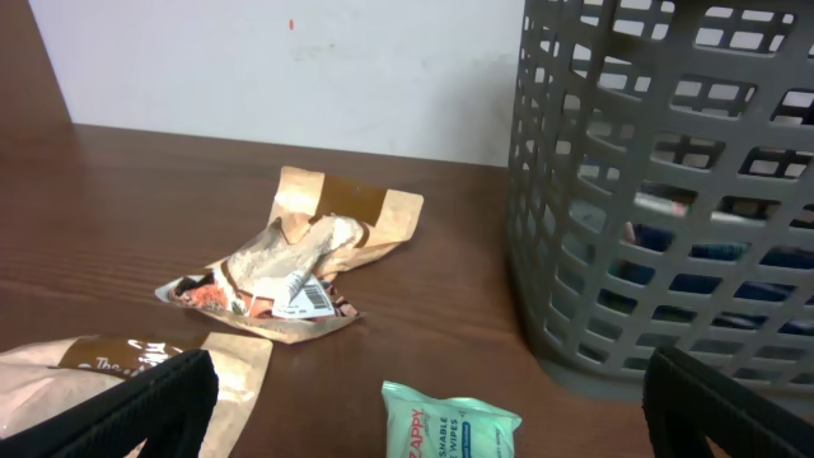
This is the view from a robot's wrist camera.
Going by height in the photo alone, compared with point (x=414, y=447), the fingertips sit higher.
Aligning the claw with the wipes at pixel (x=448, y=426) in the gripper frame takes 2.1 centimeters to the right and 12.4 centimeters down.
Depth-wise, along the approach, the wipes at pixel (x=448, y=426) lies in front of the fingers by 8.4 centimeters.
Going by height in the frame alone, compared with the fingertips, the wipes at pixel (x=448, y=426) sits lower.
